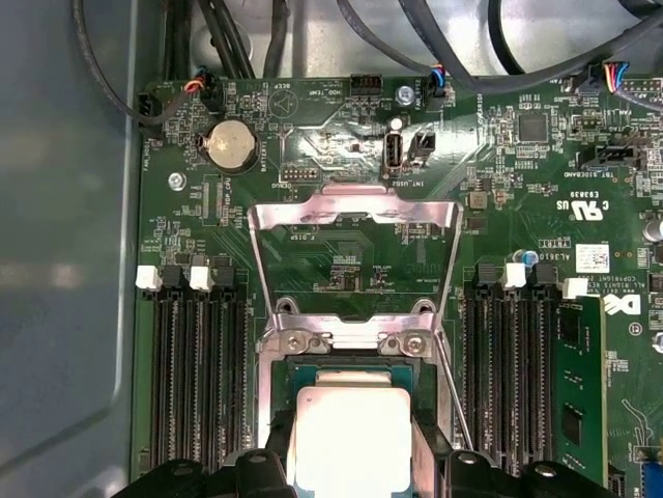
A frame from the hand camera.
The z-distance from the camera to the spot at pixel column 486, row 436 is 15.8 cm.
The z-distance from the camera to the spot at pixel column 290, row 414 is 14.7 cm.
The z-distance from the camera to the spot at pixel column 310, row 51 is 18.7 cm.
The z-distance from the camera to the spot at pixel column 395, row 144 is 15.5 cm.
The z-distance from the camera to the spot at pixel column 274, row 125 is 17.1 cm.
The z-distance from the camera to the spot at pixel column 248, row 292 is 16.7 cm.
